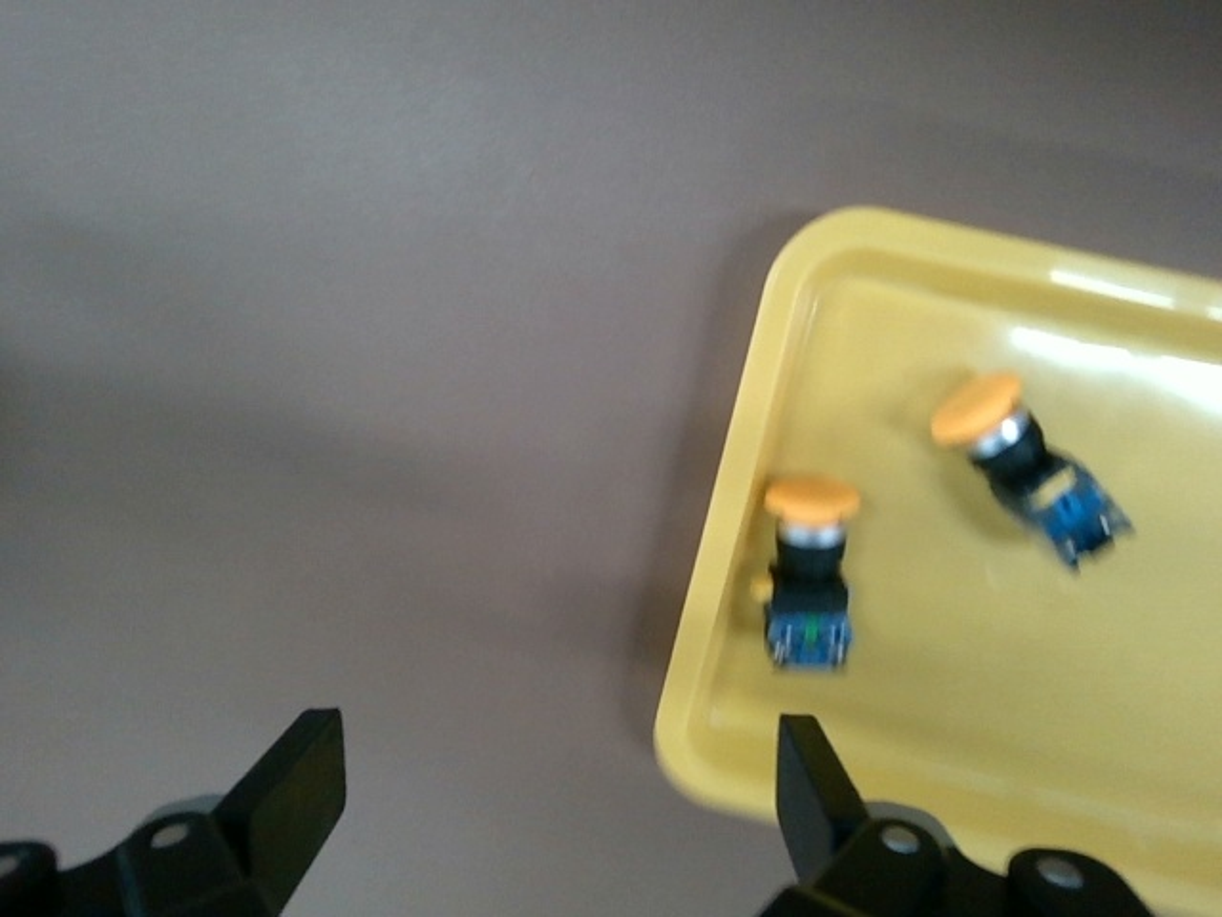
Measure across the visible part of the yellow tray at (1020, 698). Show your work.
Physical size ≈ 25.5 cm
Edges: (938, 816), (1067, 251)
Size in the image = √((1067 - 938)² + (816 - 251)²) = 580 px
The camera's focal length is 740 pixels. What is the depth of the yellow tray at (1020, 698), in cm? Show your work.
Depth = focal length · physical size / size in the image = 740 · 25.5 / 580 = 32.5 cm
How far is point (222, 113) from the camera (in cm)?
31.4
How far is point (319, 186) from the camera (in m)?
0.32
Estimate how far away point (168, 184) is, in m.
0.32
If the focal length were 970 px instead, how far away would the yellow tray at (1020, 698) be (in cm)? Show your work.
Depth = focal length · physical size / size in the image = 970 · 25.5 / 580 = 42.6 cm
